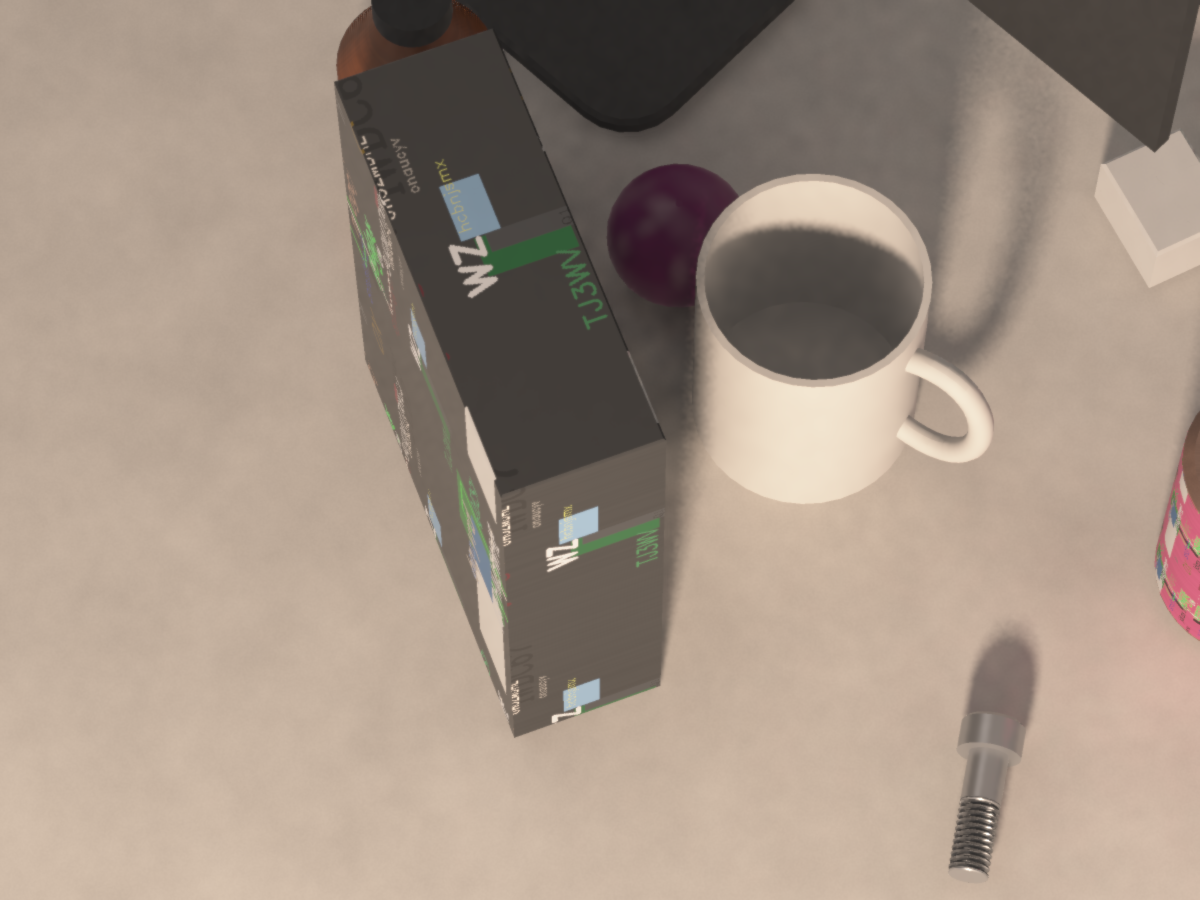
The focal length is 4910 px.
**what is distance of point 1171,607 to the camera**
about 6.2 feet

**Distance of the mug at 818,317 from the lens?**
about 6.4 feet

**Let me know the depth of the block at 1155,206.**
about 6.3 feet

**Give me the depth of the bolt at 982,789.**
about 6.1 feet

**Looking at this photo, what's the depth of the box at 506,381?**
about 5.5 feet

